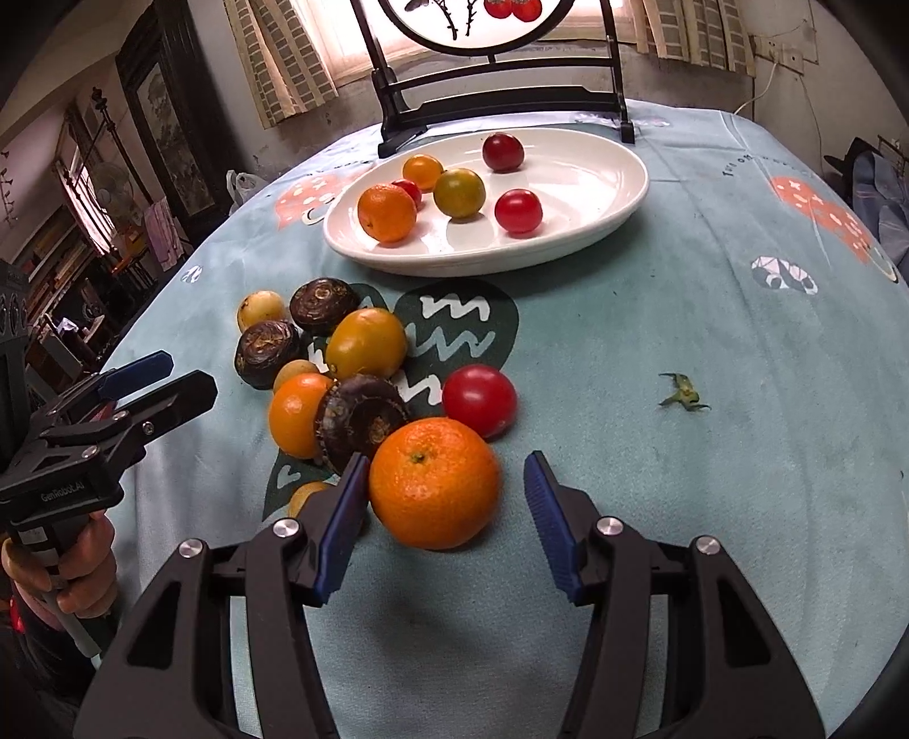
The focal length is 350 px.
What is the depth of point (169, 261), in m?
1.423
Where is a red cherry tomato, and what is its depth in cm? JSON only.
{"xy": [480, 398], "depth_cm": 13.0}
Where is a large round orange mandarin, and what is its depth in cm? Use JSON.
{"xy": [434, 484], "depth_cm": 9.9}
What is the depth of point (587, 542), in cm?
7.3
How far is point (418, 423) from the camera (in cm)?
11.6
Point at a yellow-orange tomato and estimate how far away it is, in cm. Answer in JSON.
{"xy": [366, 344], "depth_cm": 15.5}
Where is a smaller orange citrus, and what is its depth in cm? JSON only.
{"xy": [296, 411], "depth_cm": 13.6}
